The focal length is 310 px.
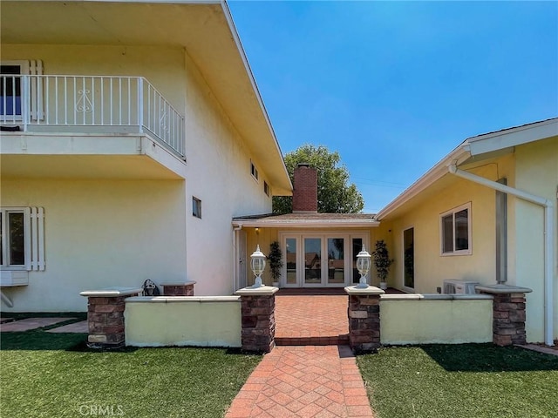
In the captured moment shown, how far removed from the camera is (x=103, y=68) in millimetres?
6781

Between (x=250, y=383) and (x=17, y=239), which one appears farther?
(x=17, y=239)

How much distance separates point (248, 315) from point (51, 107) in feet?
20.1

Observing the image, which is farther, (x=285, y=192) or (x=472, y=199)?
(x=285, y=192)

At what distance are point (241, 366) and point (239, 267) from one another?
23.5 ft

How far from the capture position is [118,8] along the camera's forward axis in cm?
561

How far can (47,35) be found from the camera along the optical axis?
642cm

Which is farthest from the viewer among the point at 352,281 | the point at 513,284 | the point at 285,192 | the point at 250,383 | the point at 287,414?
the point at 285,192

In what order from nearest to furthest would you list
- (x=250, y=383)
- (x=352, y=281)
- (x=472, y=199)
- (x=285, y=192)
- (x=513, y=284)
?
(x=250, y=383) < (x=513, y=284) < (x=472, y=199) < (x=352, y=281) < (x=285, y=192)

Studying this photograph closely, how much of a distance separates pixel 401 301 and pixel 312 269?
7719mm

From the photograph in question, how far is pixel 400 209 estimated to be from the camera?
9.79m

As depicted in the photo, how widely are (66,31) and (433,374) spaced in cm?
864

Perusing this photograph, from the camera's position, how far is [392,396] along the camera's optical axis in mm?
3264

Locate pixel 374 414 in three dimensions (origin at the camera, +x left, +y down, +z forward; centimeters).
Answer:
(-89, 193, 294)

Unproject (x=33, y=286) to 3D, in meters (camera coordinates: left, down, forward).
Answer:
(5.39, 1.71, 6.89)

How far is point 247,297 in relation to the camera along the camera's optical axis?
473 centimetres

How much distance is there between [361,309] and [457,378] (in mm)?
1434

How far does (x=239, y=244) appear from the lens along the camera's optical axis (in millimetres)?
11359

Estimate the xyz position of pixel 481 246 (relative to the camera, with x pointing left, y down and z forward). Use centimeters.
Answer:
(-385, 72, 596)

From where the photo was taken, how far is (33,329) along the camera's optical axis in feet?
18.3

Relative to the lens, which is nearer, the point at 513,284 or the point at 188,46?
the point at 513,284

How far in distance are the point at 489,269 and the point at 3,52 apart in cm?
1078

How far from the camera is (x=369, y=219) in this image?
37.6 feet
